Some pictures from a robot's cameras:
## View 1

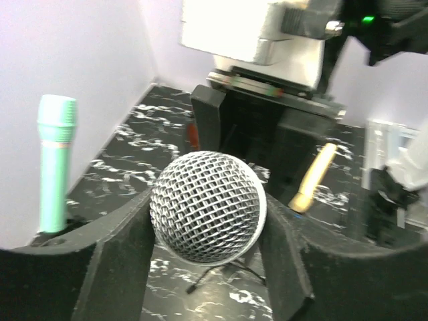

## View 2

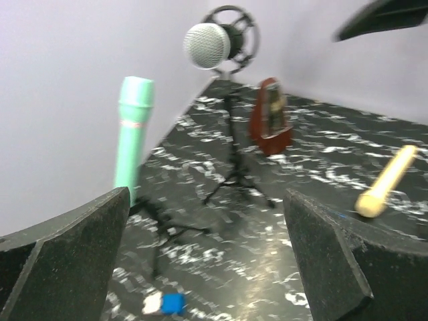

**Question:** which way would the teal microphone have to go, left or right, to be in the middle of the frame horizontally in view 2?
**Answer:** Right.

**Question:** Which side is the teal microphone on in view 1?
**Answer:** Left.

